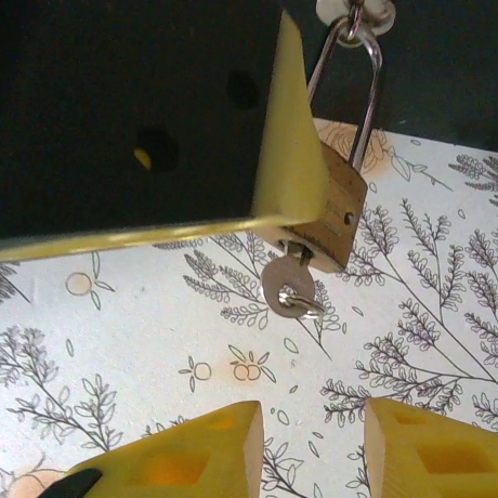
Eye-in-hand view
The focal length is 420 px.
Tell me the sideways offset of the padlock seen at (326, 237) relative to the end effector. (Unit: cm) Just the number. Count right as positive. 0.3
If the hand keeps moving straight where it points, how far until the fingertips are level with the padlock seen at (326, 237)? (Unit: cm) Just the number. 2.4
